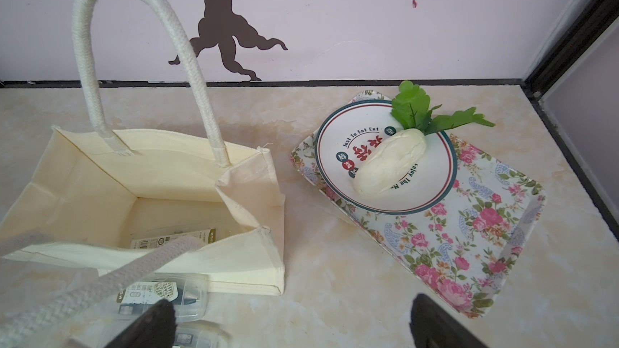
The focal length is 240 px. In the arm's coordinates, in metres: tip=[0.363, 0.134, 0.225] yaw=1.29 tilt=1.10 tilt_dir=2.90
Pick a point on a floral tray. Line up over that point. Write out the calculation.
Floral tray: at (458, 242)
Going straight down, the gripper lands at: (309, 346)
Offset right in the picture ≈ 0.194 m
Offset up in the picture ≈ 0.104 m
Picture right, in the arm's axes = (cos(yaw), sin(yaw)) = (cos(1.29), sin(1.29)) = (0.277, 0.961)
Picture up, in the arm's axes = (-sin(yaw), cos(yaw)) = (-0.961, 0.277)
Move = offset right · picture right + offset up · picture up = 0.194 · (0.277, 0.961) + 0.104 · (-0.961, 0.277) = (-0.046, 0.215) m
New position = tip + move = (0.363, 0.134) + (-0.046, 0.215) = (0.317, 0.349) m
Length of the move = √((-0.046)² + 0.215²) = 0.220 m
Lined up before moving (within 0.02 m)? 0.220 ≥ 0.02, so no
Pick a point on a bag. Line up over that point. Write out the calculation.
Bag: at (117, 187)
Going straight down, the gripper lands at: (309, 346)
Offset right in the picture ≈ -0.243 m
Offset up in the picture ≈ 0.157 m
Picture right, in the arm's axes = (cos(yaw), sin(yaw)) = (cos(1.29), sin(1.29)) = (0.277, 0.961)
Picture up, in the arm's axes = (-sin(yaw), cos(yaw)) = (-0.961, 0.277)
Move = offset right · picture right + offset up · picture up = -0.243 · (0.277, 0.961) + 0.157 · (-0.961, 0.277) = (-0.218, -0.190) m
New position = tip + move = (0.363, 0.134) + (-0.218, -0.190) = (0.145, -0.056) m
Length of the move = √((-0.218)² + (-0.190)²) = 0.289 m
Lined up before moving (within 0.02 m)? 0.289 ≥ 0.02, so no
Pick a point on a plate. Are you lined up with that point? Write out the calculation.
Plate: at (353, 132)
Going straight down, the gripper lands at: (309, 346)
Offset right in the picture ≈ 0.082 m
Offset up in the picture ≈ 0.276 m
Picture right, in the arm's axes = (cos(yaw), sin(yaw)) = (cos(1.29), sin(1.29)) = (0.277, 0.961)
Picture up, in the arm's axes = (-sin(yaw), cos(yaw)) = (-0.961, 0.277)
Move = offset right · picture right + offset up · picture up = 0.082 · (0.277, 0.961) + 0.276 · (-0.961, 0.277) = (-0.243, 0.155) m
New position = tip + move = (0.363, 0.134) + (-0.243, 0.155) = (0.120, 0.289) m
Length of the move = √((-0.243)² + 0.155²) = 0.288 m
Lined up (within 0.02 m)? 0.288 ≥ 0.02, so no
